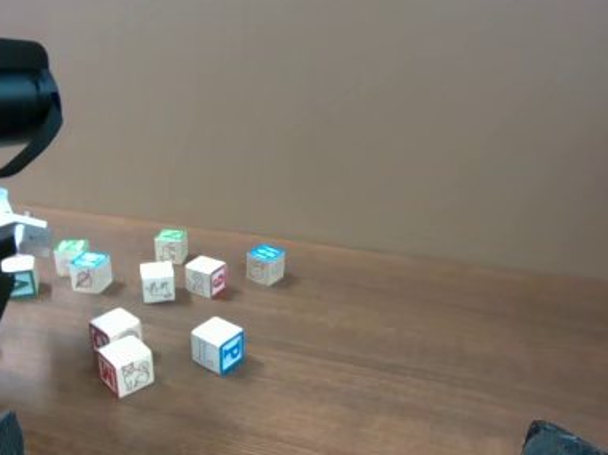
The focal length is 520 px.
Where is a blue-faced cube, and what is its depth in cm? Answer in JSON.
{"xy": [218, 336], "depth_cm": 39.9}
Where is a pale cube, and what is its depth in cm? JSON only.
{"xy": [123, 355], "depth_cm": 37.2}
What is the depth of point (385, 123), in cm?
56.8
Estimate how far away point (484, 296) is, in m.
0.528
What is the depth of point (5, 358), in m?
0.410
